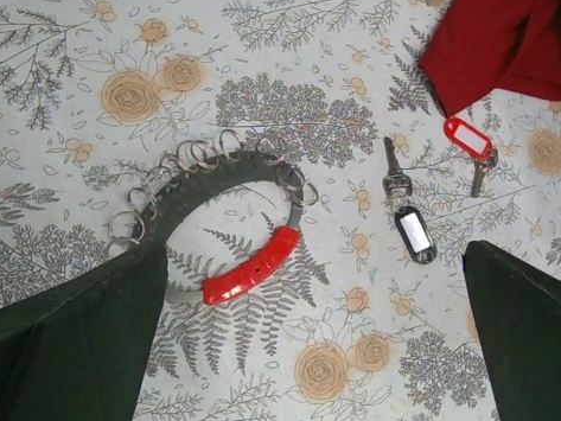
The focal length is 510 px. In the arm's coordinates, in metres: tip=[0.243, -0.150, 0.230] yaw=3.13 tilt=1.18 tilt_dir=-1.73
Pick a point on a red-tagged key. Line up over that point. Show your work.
Red-tagged key: at (465, 134)
Spot straight below the gripper: (216, 292)
Error right in the picture ≈ 0.206 m
Error up in the picture ≈ 0.140 m
Picture right, in the arm's axes = (cos(yaw), sin(yaw)) = (cos(3.13), sin(3.13)) = (-1.000, 0.012)
Picture up, in the arm's axes = (-sin(yaw), cos(yaw)) = (-0.012, -1.000)
Move = error right × picture right + error up × picture up = 0.206 × (-1.000, 0.012) + 0.140 × (-0.012, -1.000) = (-0.208, -0.138) m
New position = tip + move = (0.243, -0.150) + (-0.208, -0.138) = (0.035, -0.288) m
Length of the move = √((-0.208)² + (-0.138)²) = 0.250 m
Lined up before moving (within 0.02 m)? 0.250 ≥ 0.02, so no
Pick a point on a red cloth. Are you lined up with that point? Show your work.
Red cloth: at (524, 26)
Spot straight below the gripper: (216, 292)
Error right in the picture ≈ 0.277 m
Error up in the picture ≈ 0.257 m
Picture right, in the arm's axes = (cos(yaw), sin(yaw)) = (cos(3.13), sin(3.13)) = (-1.000, 0.012)
Picture up, in the arm's axes = (-sin(yaw), cos(yaw)) = (-0.012, -1.000)
Move = error right × picture right + error up × picture up = 0.277 × (-1.000, 0.012) + 0.257 × (-0.012, -1.000) = (-0.280, -0.254) m
New position = tip + move = (0.243, -0.150) + (-0.280, -0.254) = (-0.037, -0.404) m
Length of the move = √((-0.280)² + (-0.254)²) = 0.378 m
Lined up (within 0.02 m)? 0.378 ≥ 0.02, so no
